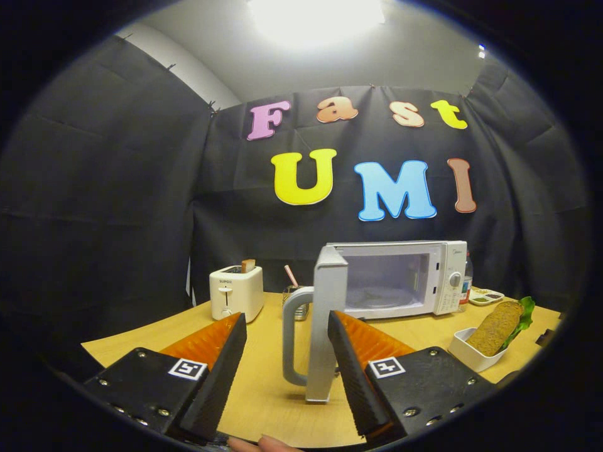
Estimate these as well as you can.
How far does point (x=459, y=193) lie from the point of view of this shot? approximately 76.0 cm
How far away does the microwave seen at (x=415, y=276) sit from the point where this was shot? approximately 56.5 cm
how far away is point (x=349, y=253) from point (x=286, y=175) approximately 60.3 cm
